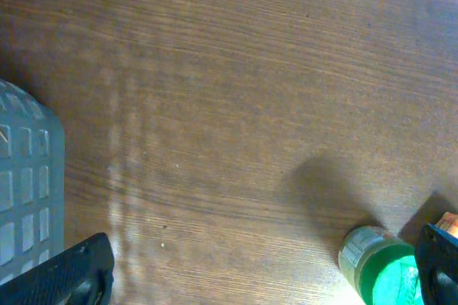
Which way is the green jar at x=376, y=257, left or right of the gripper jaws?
Right.
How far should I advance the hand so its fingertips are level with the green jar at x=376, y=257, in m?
0.102 metres.
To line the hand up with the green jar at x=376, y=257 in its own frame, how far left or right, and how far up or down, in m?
0.100 metres to the right; 0.114 metres down.
